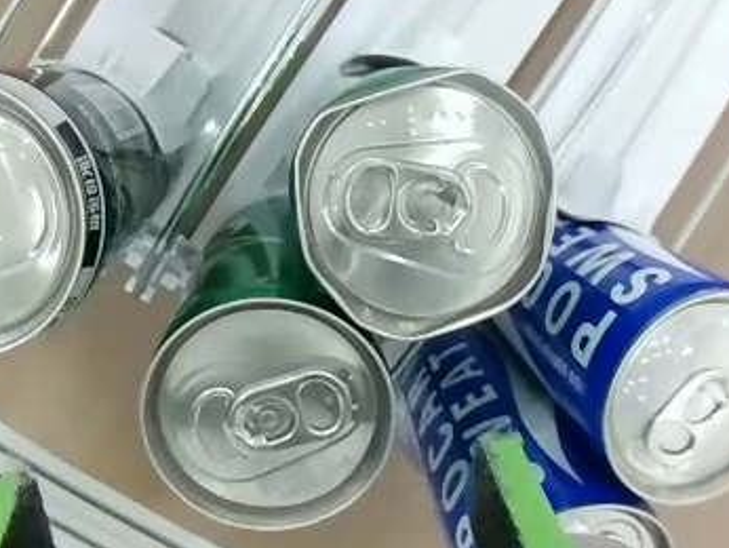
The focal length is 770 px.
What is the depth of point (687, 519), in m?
0.325
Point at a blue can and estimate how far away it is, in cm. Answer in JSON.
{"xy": [677, 367], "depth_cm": 15.2}
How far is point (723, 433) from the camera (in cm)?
15.6
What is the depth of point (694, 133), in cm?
27.5
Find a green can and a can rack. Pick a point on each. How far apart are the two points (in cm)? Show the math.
Green can: pixel (268, 395), depth ≈ 14.7 cm
Can rack: pixel (241, 108), depth ≈ 26.3 cm
Offset in the image plane ≈ 8.2 cm
Depth offset = 26.3 − 14.7 = 11.6 cm
Straight-line distance = √(offset in the image plane² + depth offset²) = √(8.2² + 11.6²) = 14.2 cm
